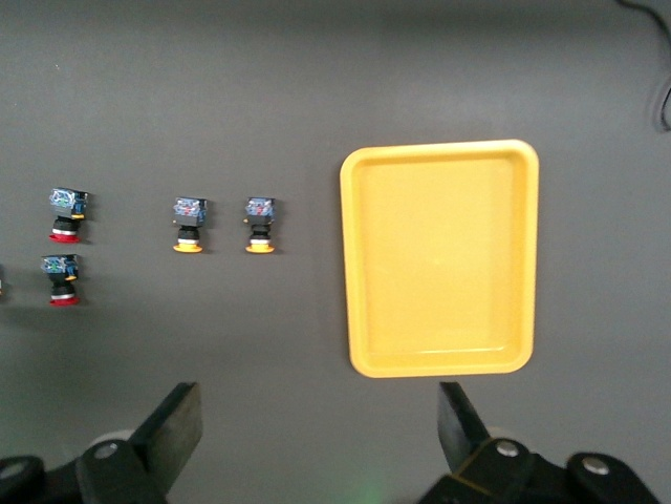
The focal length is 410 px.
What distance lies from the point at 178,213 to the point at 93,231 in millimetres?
155

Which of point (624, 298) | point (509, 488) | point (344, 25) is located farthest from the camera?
point (624, 298)

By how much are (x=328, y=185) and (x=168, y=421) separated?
0.49m

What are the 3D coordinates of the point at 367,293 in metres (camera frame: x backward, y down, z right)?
(-0.610, 0.060, 0.043)

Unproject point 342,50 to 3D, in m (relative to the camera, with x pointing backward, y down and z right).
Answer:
(-0.548, -0.275, 0.005)

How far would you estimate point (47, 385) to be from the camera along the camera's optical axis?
0.67 m

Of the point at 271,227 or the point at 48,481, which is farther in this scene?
the point at 271,227

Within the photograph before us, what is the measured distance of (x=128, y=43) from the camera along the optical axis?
56.0 cm

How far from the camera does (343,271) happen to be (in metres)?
0.61

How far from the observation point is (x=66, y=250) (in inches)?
24.58

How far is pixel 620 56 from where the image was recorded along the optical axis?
0.53 meters

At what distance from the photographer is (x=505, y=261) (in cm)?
58.9

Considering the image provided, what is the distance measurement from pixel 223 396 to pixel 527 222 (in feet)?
1.75

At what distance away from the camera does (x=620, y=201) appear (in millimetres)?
568

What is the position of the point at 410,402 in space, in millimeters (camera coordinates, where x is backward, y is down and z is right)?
(-643, 237, 114)

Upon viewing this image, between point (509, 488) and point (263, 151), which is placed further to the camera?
point (263, 151)

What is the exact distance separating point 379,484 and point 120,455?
2.213 ft

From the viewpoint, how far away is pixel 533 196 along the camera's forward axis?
1.791ft

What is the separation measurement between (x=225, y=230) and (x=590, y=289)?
1.796 ft

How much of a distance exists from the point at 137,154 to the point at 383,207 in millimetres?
367

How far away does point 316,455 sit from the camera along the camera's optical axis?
26.41 inches

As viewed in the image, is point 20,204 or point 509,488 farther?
point 20,204

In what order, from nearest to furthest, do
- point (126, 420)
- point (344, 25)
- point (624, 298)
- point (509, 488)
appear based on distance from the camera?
point (509, 488) → point (344, 25) → point (624, 298) → point (126, 420)
